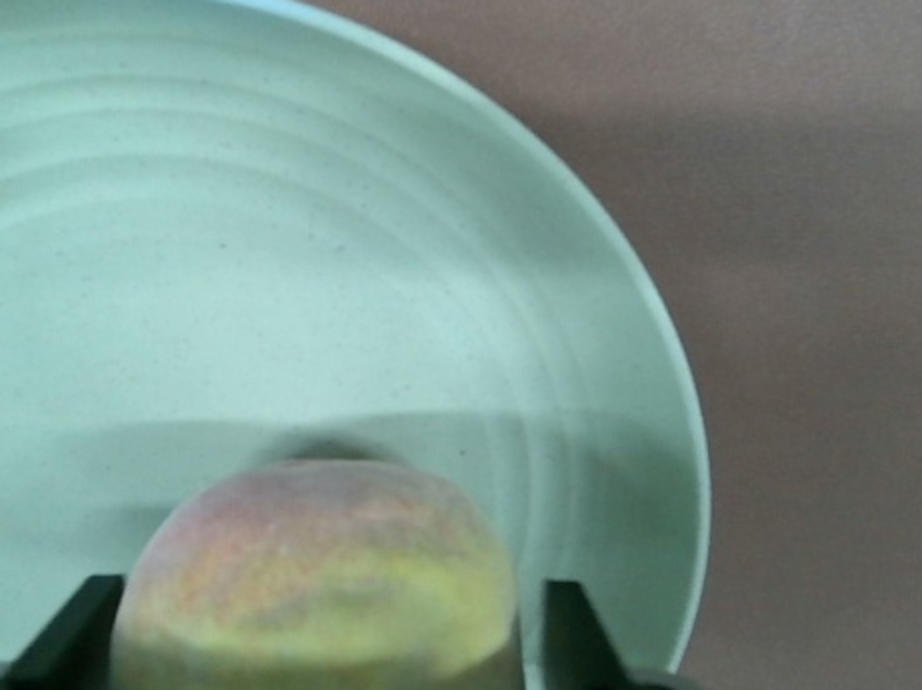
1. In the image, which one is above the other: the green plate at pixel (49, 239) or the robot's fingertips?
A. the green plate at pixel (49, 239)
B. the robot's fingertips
A
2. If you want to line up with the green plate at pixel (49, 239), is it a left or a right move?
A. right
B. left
B
